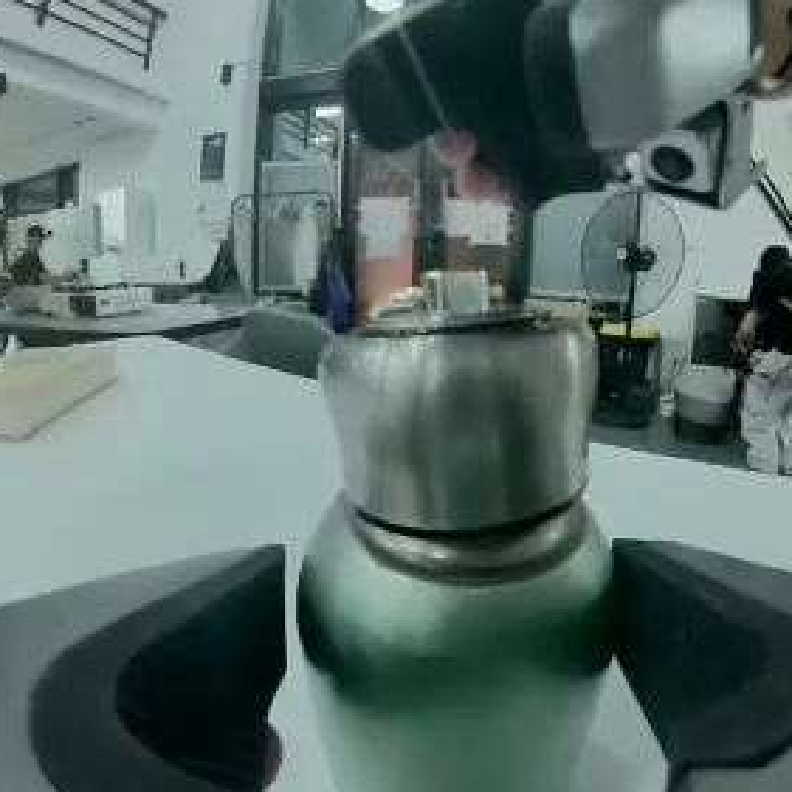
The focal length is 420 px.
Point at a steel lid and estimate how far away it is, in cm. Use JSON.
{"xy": [460, 424], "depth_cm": 5.7}
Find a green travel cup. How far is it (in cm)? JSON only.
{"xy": [449, 677], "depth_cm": 5.8}
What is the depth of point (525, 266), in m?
3.300
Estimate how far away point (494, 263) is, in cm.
333.4
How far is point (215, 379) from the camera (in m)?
0.545
